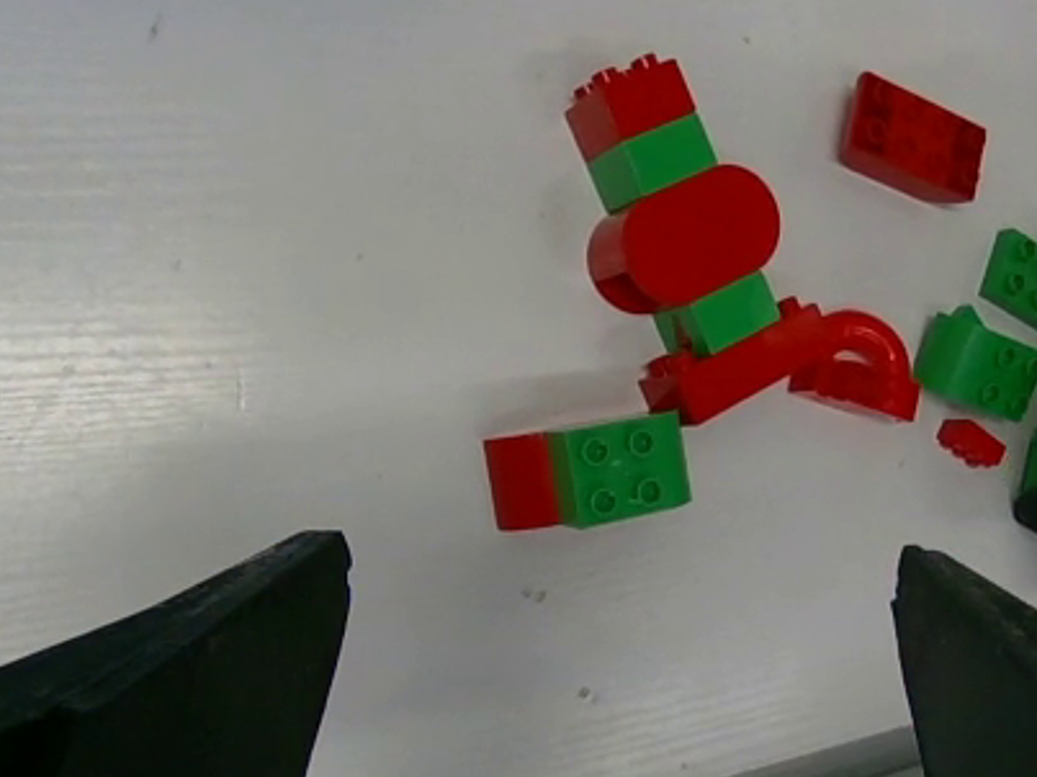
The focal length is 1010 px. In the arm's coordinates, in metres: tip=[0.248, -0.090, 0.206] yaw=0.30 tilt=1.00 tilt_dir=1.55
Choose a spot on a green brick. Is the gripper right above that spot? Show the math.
Green brick: pixel (1030, 284)
Going straight down, the gripper lands at: (371, 521)
Offset right in the image ≈ 0.275 m
Offset up in the image ≈ 0.102 m
Image right, in the arm's axes = (cos(yaw), sin(yaw)) = (cos(0.30), sin(0.30)) = (0.955, 0.296)
Image up, in the arm's axes = (-sin(yaw), cos(yaw)) = (-0.296, 0.955)
Move = offset right · image right + offset up · image up = 0.275 · (0.955, 0.296) + 0.102 · (-0.296, 0.955) = (0.232, 0.179) m
New position = tip + move = (0.248, -0.090) + (0.232, 0.179) = (0.480, 0.089) m
Distance to move = √(0.232² + 0.179²) = 0.293 m
Lined up (within 0.02 m)? 0.293 ≥ 0.02, so no
